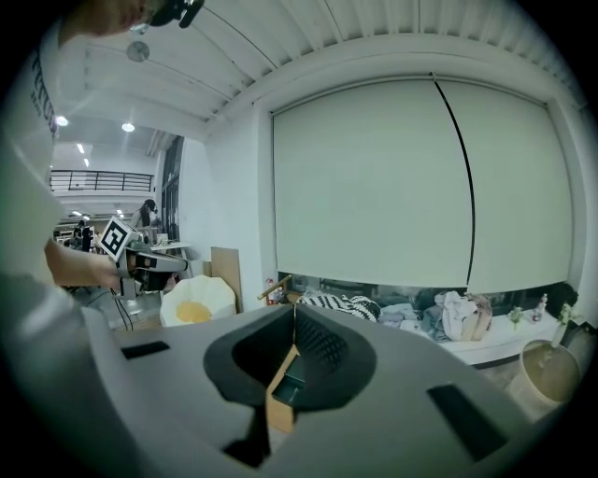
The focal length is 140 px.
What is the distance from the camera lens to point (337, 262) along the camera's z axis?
1.167 metres

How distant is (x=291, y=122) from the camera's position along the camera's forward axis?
126.0 centimetres

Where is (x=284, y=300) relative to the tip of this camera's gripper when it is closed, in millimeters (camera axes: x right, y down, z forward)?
(-72, 381, 803)

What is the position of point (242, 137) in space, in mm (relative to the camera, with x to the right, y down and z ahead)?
(-602, -1112, 1340)

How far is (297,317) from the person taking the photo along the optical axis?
0.097 m

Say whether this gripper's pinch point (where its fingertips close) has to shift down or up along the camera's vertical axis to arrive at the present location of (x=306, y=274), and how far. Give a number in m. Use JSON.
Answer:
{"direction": "down", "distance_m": 0.310}

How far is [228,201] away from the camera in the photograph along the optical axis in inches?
59.76

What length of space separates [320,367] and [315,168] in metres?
1.330

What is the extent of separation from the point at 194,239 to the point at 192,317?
1.364 meters

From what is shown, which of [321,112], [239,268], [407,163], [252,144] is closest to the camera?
[407,163]

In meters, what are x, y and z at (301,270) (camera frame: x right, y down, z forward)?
(0.051, 0.331, 1.356)

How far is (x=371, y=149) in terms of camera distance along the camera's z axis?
0.939m

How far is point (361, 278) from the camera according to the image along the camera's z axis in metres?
1.075

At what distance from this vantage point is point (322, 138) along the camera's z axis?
44.22 inches

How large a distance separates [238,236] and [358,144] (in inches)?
57.03

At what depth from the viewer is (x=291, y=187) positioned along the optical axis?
133.5cm

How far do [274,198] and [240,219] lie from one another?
42.3 centimetres

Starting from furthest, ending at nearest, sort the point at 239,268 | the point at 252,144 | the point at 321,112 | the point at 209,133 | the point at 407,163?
1. the point at 209,133
2. the point at 239,268
3. the point at 252,144
4. the point at 321,112
5. the point at 407,163

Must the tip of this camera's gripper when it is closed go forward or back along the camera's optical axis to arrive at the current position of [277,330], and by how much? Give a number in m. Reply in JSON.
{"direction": "back", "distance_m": 0.026}

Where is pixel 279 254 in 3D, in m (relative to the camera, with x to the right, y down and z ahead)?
(-0.172, 0.190, 1.476)

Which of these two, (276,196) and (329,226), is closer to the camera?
(329,226)

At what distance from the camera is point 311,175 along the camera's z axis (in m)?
1.216

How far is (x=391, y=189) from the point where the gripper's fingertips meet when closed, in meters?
1.152

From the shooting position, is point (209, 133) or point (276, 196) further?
point (209, 133)

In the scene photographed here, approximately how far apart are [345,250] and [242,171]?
128.8 cm

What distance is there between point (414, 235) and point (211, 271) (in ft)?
7.783

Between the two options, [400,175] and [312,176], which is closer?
[400,175]
